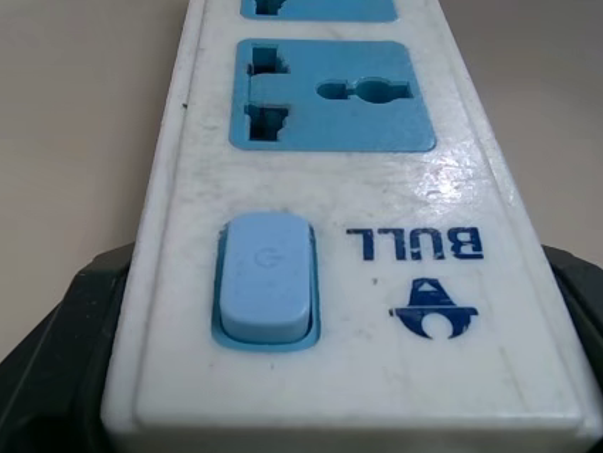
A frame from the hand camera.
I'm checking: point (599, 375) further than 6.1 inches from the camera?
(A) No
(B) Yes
(A) No
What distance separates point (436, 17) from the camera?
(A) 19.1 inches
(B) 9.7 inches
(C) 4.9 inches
(C) 4.9 inches
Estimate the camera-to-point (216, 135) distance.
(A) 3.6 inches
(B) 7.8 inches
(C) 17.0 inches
(A) 3.6 inches
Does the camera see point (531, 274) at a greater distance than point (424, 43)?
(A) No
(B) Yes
(A) No
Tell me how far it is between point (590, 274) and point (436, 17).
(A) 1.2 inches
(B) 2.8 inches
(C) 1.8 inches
(B) 2.8 inches
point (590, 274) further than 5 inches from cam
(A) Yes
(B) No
(B) No
